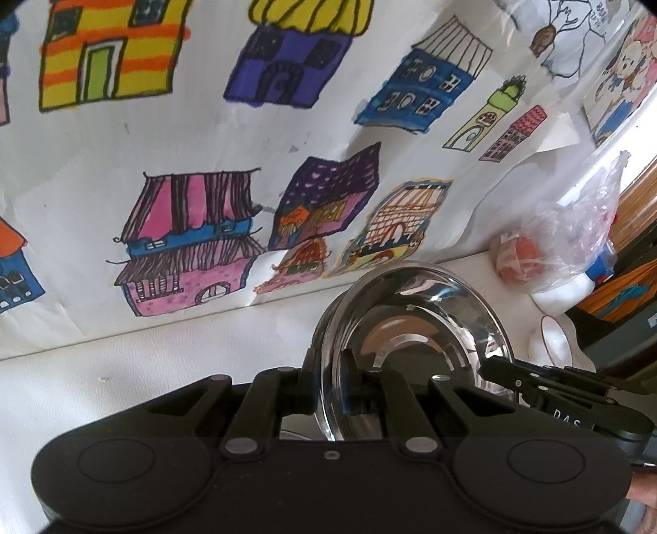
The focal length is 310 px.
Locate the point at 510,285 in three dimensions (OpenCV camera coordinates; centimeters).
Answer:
(25.4, 0.4, 38.1)

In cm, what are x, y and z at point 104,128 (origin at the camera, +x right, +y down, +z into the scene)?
(-6.5, -4.5, 6.2)

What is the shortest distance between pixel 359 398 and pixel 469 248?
0.315 meters

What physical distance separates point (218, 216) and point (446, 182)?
5.88 inches

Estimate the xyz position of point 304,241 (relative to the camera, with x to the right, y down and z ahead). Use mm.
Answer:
(-15, -23, 171)

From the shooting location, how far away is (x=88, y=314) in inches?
5.00

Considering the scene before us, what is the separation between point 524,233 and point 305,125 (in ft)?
1.200

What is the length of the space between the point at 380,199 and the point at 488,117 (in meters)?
0.084

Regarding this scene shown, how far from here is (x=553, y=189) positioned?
12.57 inches

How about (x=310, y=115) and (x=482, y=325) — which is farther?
(x=482, y=325)

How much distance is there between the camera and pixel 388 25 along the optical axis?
0.071m

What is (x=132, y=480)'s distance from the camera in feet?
0.133

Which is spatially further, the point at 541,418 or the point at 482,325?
the point at 482,325

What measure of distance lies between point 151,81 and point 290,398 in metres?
0.106

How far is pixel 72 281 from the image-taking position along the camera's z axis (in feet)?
0.338

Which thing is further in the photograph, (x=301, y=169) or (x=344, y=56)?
(x=301, y=169)

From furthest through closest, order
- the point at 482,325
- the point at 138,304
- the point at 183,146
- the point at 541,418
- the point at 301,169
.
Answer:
the point at 482,325, the point at 138,304, the point at 301,169, the point at 183,146, the point at 541,418

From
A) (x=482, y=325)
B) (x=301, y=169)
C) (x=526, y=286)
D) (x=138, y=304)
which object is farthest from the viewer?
(x=526, y=286)

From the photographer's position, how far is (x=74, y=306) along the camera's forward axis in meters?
0.116

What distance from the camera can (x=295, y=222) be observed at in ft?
0.489

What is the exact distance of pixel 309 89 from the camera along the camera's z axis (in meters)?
0.086

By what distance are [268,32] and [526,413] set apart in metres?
0.124

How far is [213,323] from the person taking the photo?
0.192m
